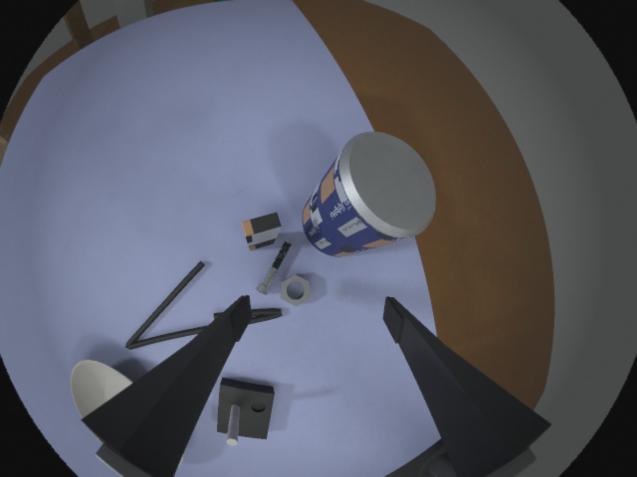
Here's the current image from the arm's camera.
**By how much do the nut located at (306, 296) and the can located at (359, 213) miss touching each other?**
3 centimetres

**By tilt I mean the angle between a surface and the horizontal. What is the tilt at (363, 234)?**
90°

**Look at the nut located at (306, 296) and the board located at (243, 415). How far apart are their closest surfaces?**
9 centimetres

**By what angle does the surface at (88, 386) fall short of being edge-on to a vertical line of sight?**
50°

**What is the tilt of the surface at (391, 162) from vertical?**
90°

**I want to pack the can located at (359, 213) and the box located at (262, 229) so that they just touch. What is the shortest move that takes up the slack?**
3 centimetres

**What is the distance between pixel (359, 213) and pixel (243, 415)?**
21 centimetres

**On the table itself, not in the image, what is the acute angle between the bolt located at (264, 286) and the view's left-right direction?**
63°

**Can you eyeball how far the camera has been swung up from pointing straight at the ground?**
20°

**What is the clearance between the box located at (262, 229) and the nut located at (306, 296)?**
3 centimetres

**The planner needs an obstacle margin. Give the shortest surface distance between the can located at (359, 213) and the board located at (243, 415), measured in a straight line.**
15 centimetres

